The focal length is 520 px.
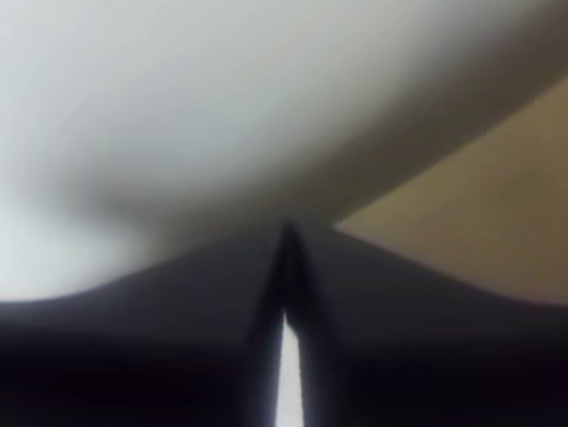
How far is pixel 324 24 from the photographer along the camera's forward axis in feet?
1.342

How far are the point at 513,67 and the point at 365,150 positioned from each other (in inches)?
6.98

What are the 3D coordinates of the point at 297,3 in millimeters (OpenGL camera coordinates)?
(11, 167, -390)

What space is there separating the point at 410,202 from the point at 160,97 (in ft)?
0.934

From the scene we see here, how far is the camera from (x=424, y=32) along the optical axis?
417 millimetres

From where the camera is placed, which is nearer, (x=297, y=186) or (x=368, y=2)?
(x=368, y=2)

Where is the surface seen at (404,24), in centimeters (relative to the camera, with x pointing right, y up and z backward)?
(10.3, 15.8, -41.1)

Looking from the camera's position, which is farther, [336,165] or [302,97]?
[336,165]

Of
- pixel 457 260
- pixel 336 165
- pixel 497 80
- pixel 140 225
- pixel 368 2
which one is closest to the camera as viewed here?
pixel 457 260

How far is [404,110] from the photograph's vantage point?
0.496 meters

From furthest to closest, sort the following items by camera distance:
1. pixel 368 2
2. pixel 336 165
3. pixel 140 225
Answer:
pixel 140 225 → pixel 336 165 → pixel 368 2

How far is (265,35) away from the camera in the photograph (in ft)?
1.366

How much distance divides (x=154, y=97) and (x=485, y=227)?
34.0cm

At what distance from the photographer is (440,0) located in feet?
1.281

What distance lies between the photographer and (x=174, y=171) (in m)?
0.570

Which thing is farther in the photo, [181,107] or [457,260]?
[181,107]

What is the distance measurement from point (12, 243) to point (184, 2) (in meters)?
0.538

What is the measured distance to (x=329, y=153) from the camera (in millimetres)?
547

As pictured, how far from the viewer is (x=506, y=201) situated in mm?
237

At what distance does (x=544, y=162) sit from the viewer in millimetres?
228

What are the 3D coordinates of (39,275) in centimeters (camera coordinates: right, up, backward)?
(-41.4, -12.3, -82.1)

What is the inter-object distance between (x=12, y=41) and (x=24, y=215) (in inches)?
12.47

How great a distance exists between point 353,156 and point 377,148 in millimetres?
27
